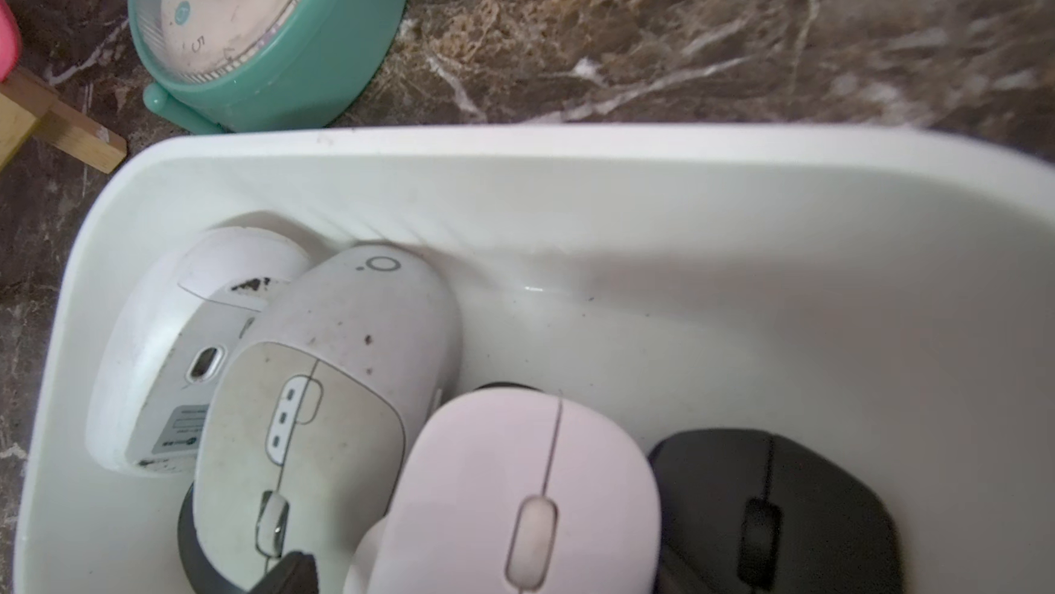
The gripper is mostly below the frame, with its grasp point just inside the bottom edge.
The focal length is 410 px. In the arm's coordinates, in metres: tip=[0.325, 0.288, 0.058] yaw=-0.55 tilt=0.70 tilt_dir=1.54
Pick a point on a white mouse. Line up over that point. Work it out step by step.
White mouse: at (509, 588)
Where the gripper would land: (473, 575)
Offset right in the picture ≈ 0.013 m
Offset up in the picture ≈ 0.004 m
Picture right, in the arm's axes = (cos(yaw), sin(yaw)) = (cos(-0.55), sin(-0.55)) = (0.853, -0.523)
Picture up, in the arm's axes = (-sin(yaw), cos(yaw)) = (0.523, 0.853)
Move = offset right * picture right + offset up * picture up = 0.013 * (0.853, -0.523) + 0.004 * (0.523, 0.853) = (0.013, -0.003) m
Goal = tip + move = (0.325, 0.288) + (0.013, -0.003) = (0.338, 0.285) m
Length of the move = sqrt(0.013^2 + (-0.003)^2) = 0.013 m
Already lined up (within 0.02 m)? 0.013 < 0.02, so yes
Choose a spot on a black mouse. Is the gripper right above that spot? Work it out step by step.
Black mouse: at (783, 532)
Where the gripper would land: (473, 575)
Offset right in the picture ≈ 0.066 m
Offset up in the picture ≈ 0.011 m
Picture right, in the arm's axes = (cos(yaw), sin(yaw)) = (cos(-0.55), sin(-0.55)) = (0.853, -0.523)
Picture up, in the arm's axes = (-sin(yaw), cos(yaw)) = (0.523, 0.853)
Move = offset right * picture right + offset up * picture up = 0.066 * (0.853, -0.523) + 0.011 * (0.523, 0.853) = (0.062, -0.025) m
Goal = tip + move = (0.325, 0.288) + (0.062, -0.025) = (0.387, 0.263) m
Length of the move = sqrt(0.062^2 + (-0.025)^2) = 0.067 m
Lined up (within 0.02 m)? 0.067 >= 0.02, so no
